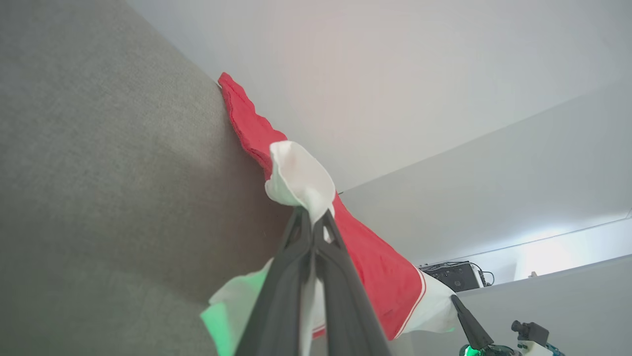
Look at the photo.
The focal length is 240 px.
### The spot at (215,265): more than 20 inches from the lens or not?
No

### Which is nearer in depth, the spot at (190,92) or the spot at (108,73)?
The spot at (108,73)

### Compared with the spot at (353,186), is the spot at (136,28) farther from the camera?
No

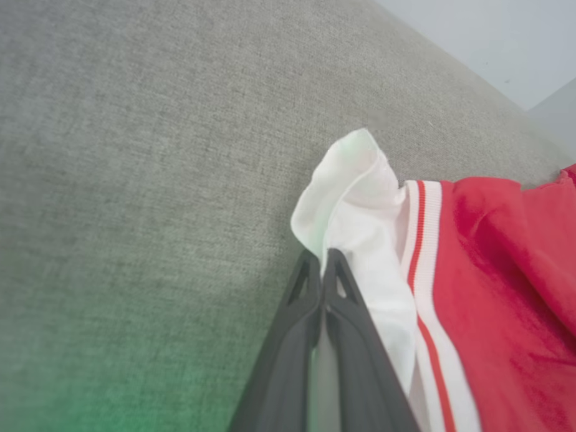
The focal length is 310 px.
### The spot at (284,95): more than 3 inches from the lens or not?
Yes

### Which is nearer in depth, the spot at (564,234) or the spot at (389,134)?
The spot at (389,134)

### Compared with the spot at (128,86), is the spot at (284,120) farther from the camera?
Yes

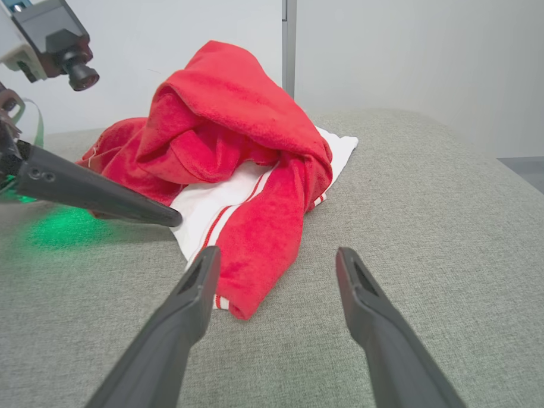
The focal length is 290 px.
### The spot at (56,395): more than 2.5 inches from the lens or not?
Yes

### Which is nearer in depth, the spot at (253,225) or the spot at (443,46)?
The spot at (253,225)

### Compared with the spot at (341,264), is the spot at (262,376) farther from the camera?
Yes

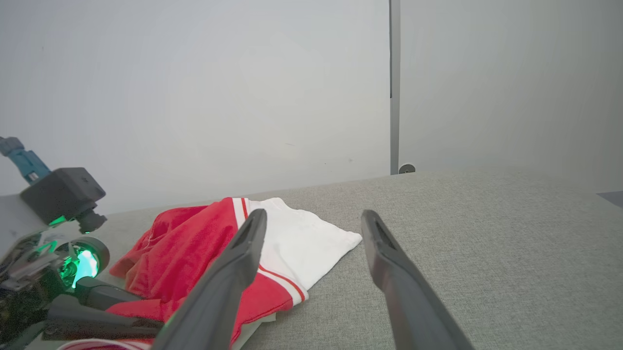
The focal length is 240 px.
### The spot at (512,243): more than 6.1 inches from the lens or not?
Yes

### Which is nearer in depth, the spot at (414,279) or the spot at (91,36)?
The spot at (414,279)

### Compared with the spot at (204,259), is the spot at (417,225) farther from the camera?
Yes

